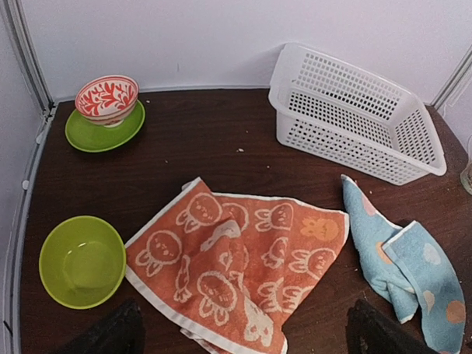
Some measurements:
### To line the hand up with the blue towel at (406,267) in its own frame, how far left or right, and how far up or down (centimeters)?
right by 25.2 cm and down by 17.6 cm

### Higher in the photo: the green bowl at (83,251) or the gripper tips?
the green bowl at (83,251)

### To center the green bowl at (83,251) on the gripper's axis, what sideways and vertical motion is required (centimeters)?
left by 21.0 cm and down by 11.5 cm

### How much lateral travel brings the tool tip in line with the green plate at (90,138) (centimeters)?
left by 27.3 cm

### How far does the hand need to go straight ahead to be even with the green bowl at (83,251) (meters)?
0.160 m

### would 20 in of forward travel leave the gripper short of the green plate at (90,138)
nope

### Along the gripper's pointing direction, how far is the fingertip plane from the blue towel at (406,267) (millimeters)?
194 mm

